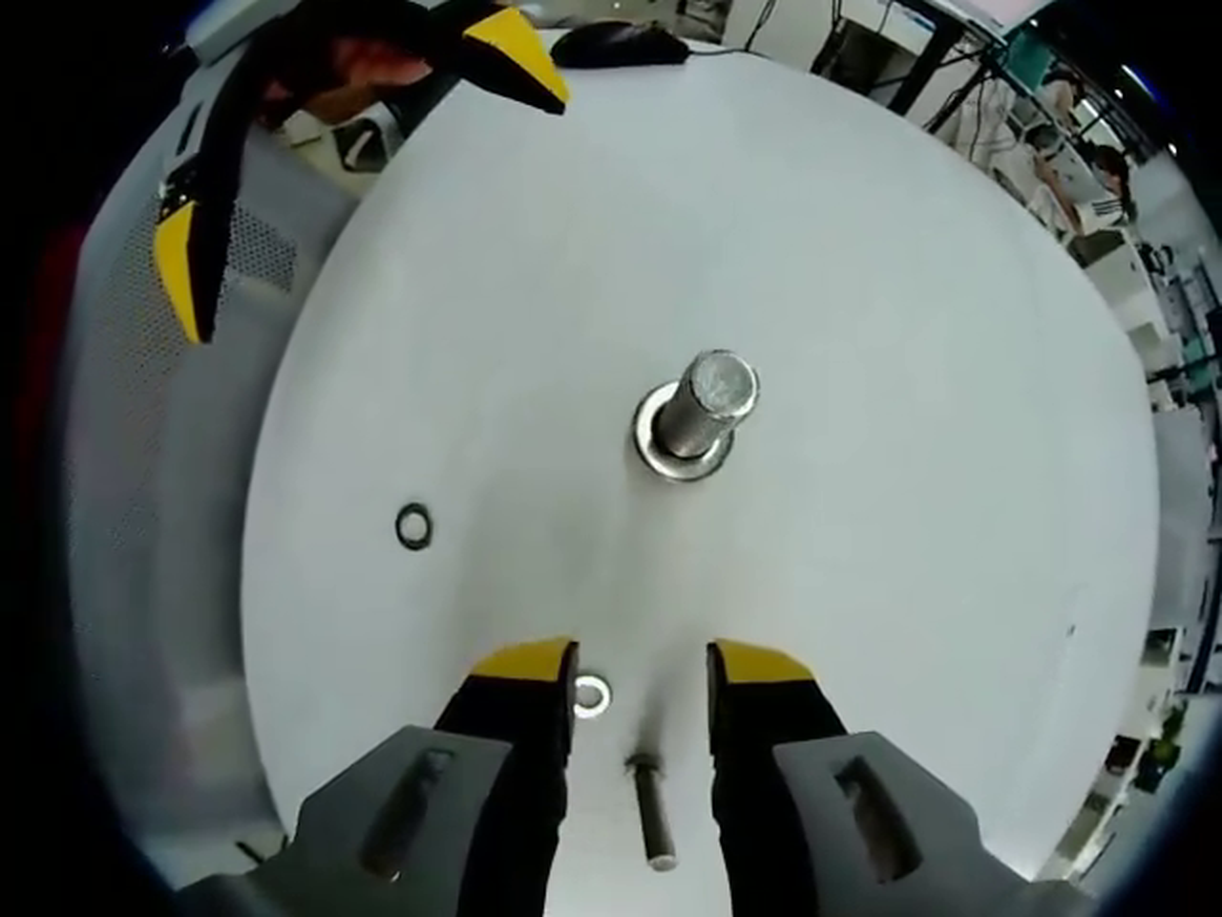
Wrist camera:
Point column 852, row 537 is zero centimetres above the tabletop.
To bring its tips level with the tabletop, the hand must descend two centimetres.
